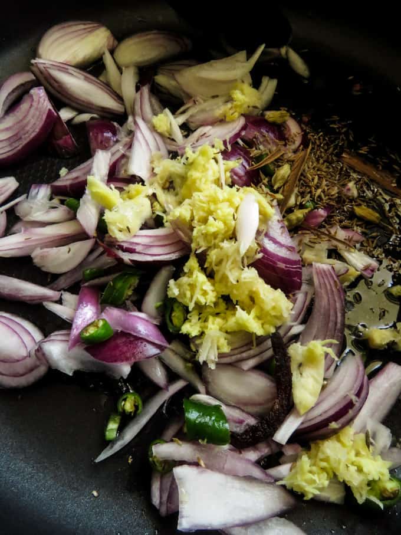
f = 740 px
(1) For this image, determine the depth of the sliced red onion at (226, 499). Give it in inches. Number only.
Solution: 10.0
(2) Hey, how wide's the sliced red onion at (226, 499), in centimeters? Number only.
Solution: 1.9
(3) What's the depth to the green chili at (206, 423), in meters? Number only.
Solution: 0.259
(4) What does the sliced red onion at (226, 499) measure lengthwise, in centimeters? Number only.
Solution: 4.0
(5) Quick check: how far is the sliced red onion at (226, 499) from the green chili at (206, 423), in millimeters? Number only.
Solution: 27
